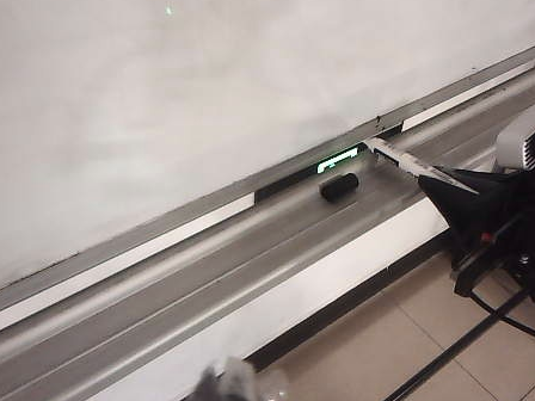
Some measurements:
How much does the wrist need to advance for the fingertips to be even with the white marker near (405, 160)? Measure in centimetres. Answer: 35.8 centimetres more.
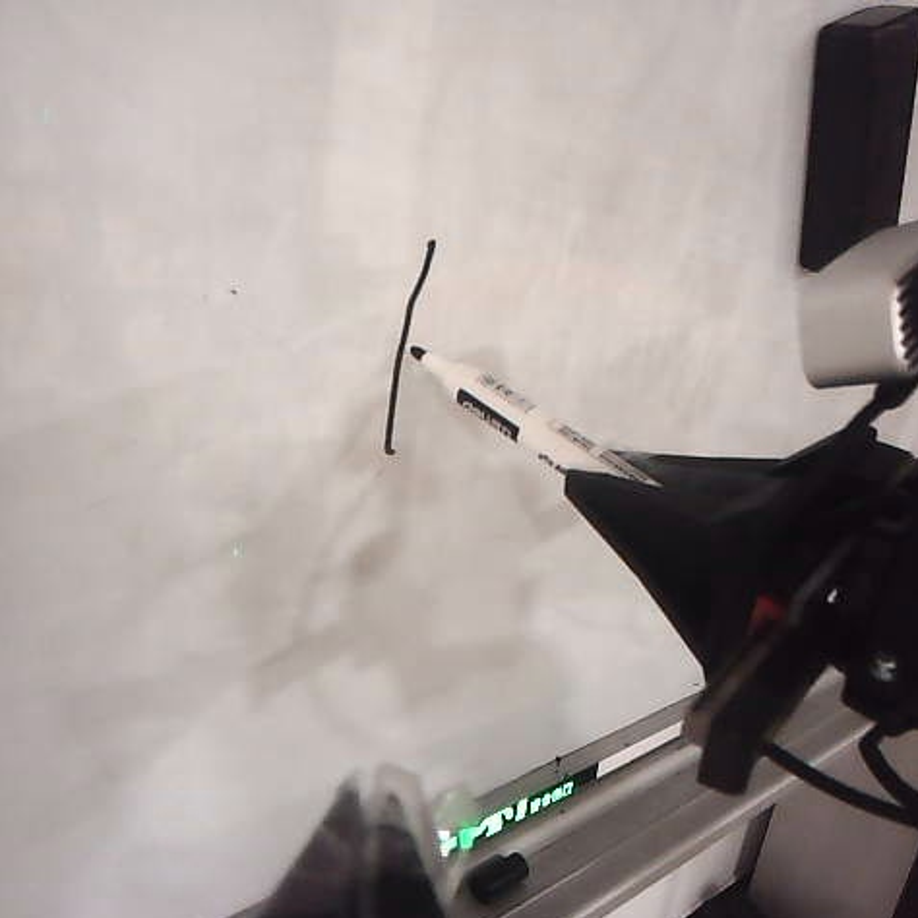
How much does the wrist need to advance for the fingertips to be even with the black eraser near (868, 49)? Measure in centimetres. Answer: 37.1 centimetres more.
